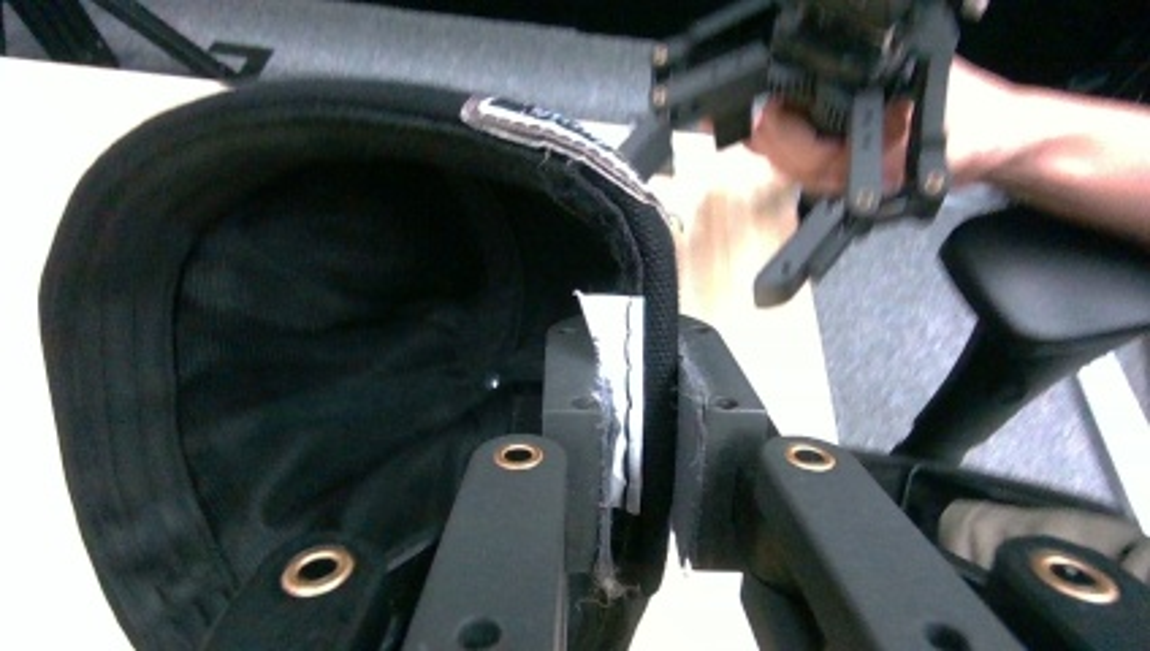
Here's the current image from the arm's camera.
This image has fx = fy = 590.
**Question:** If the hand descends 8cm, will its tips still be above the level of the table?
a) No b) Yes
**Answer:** b)

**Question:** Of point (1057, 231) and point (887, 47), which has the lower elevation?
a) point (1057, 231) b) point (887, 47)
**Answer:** a)

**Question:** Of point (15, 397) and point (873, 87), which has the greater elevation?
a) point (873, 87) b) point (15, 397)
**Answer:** a)

